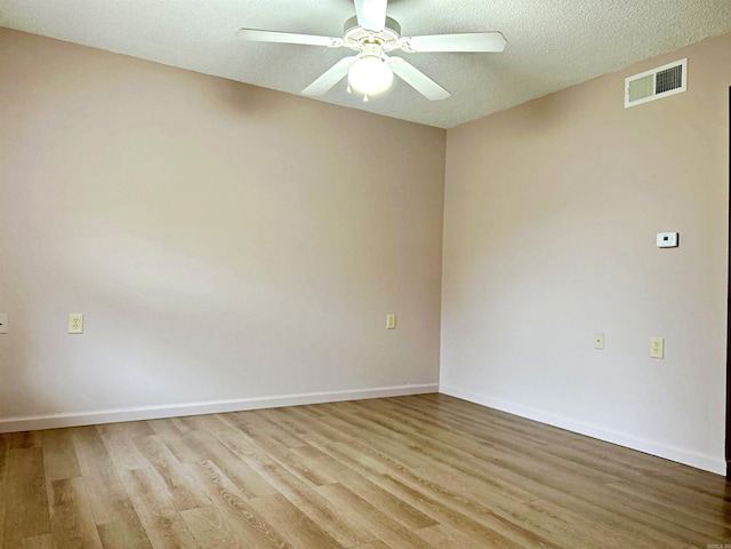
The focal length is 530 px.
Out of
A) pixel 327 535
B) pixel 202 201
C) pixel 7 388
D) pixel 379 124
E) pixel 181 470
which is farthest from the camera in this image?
pixel 379 124

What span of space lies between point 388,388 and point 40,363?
8.14 ft

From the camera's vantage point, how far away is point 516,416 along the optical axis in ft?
12.5

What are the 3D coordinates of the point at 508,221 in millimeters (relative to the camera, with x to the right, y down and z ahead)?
(1098, -407, 4031)

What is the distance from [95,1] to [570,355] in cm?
346

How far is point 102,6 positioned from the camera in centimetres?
274

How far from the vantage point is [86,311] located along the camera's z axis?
3223mm

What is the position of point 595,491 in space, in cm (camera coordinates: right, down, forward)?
(106, 99, 242)

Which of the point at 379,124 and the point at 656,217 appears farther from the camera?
the point at 379,124

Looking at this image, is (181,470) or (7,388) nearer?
(181,470)

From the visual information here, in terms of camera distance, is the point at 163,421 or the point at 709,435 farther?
the point at 163,421

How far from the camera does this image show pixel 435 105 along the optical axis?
4.05 metres

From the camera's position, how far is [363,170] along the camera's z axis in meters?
4.29

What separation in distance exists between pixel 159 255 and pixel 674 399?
321 centimetres

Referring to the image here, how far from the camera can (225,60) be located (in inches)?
132

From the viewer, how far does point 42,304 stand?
3109 millimetres

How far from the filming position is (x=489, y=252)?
420cm

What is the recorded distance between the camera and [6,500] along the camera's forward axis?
6.95ft

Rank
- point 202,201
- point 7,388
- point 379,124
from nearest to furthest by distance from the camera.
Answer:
point 7,388 → point 202,201 → point 379,124

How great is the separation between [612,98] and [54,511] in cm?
365

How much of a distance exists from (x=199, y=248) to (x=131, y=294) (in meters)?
0.52

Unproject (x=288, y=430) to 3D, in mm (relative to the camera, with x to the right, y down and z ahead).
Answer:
(-476, 962, 3248)

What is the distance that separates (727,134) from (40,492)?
3.67 metres
